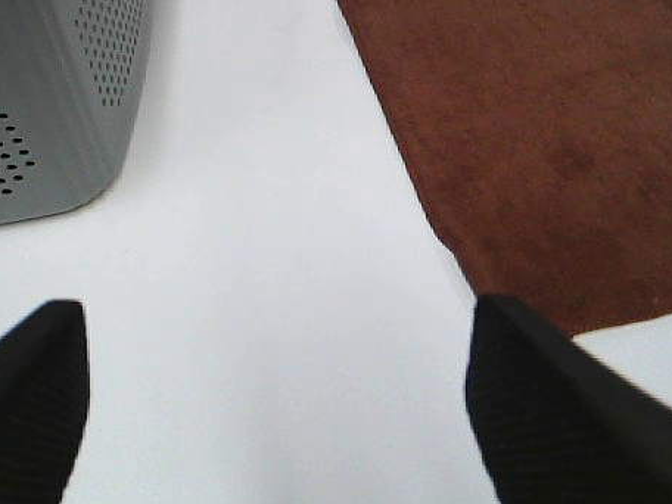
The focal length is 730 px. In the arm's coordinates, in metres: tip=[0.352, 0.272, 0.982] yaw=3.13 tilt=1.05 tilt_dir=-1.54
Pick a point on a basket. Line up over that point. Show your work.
Basket: at (18, 40)
Spot straight below the gripper: below the picture
Offset right in the picture ≈ -0.132 m
Offset up in the picture ≈ 0.218 m
Picture right, in the arm's axes = (cos(yaw), sin(yaw)) = (cos(3.13), sin(3.13)) = (-1.000, 0.012)
Picture up, in the arm's axes = (-sin(yaw), cos(yaw)) = (-0.012, -1.000)
Move = offset right × picture right + offset up × picture up = -0.132 × (-1.000, 0.012) + 0.218 × (-0.012, -1.000) = (0.129, -0.220) m
New position = tip + move = (0.352, 0.272) + (0.129, -0.220) = (0.481, 0.052) m
Length of the move = √(0.129² + (-0.220)²) = 0.255 m
Already lined up (within 0.02 m)? 0.255 ≥ 0.02, so no
